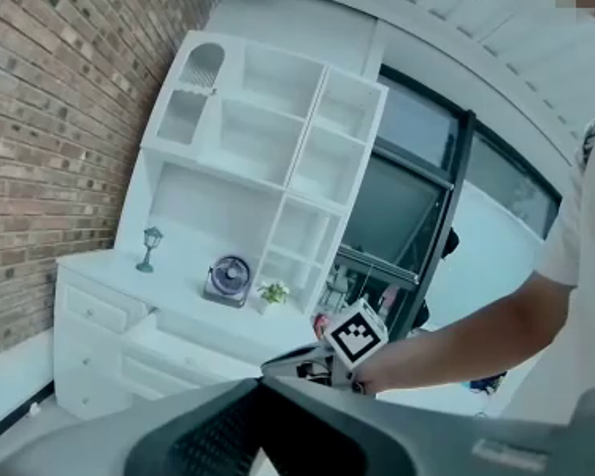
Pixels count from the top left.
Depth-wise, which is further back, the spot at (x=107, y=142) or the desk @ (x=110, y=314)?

spot at (x=107, y=142)

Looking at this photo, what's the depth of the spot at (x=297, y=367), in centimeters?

32.1

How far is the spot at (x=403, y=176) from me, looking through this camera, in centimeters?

180.2

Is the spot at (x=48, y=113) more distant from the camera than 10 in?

Yes

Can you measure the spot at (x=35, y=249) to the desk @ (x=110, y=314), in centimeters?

40.8

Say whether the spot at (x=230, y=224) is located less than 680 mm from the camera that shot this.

No

